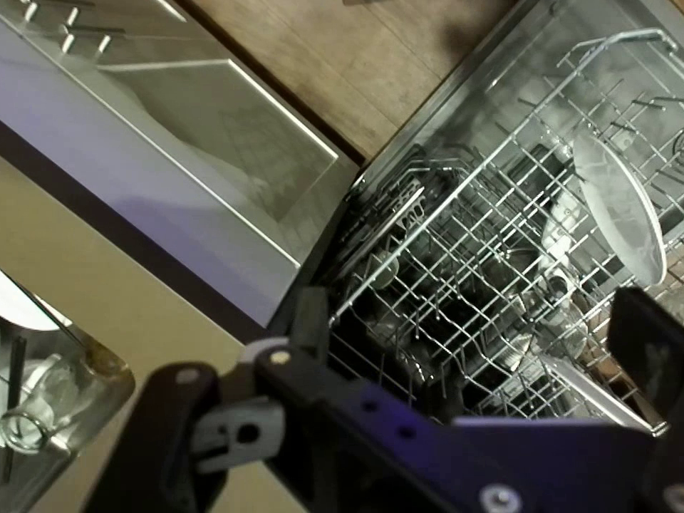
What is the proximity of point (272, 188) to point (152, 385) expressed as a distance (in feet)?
2.366

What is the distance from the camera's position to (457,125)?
1083 mm

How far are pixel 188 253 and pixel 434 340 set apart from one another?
0.417 metres

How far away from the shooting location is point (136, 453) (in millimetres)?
90

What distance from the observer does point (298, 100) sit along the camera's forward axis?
1.310 metres

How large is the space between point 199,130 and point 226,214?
210 mm

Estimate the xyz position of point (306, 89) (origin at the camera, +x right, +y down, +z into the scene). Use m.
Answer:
(-0.086, -0.413, 1.298)

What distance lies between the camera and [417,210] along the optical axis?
0.962m

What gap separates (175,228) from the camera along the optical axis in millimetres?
566

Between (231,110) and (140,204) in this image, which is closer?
(140,204)

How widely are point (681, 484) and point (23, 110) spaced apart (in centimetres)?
62.5

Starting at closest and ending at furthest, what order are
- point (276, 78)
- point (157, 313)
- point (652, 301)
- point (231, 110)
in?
point (652, 301) < point (157, 313) < point (231, 110) < point (276, 78)

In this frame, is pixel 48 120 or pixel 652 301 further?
pixel 48 120

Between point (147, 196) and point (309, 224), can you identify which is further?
point (309, 224)

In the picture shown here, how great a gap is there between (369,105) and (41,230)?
93.2 centimetres

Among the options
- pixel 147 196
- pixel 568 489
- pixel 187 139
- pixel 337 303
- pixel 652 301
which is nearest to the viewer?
pixel 568 489

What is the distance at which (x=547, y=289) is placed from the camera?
0.766m

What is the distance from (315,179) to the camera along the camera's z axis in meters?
0.972

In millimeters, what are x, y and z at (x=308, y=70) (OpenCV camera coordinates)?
(-79, -452, 1279)

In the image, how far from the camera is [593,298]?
2.487 ft

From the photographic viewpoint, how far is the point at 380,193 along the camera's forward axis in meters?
1.017

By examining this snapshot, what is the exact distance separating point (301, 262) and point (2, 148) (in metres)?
0.337

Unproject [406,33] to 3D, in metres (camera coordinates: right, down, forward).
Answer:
(0.151, -0.521, 1.212)
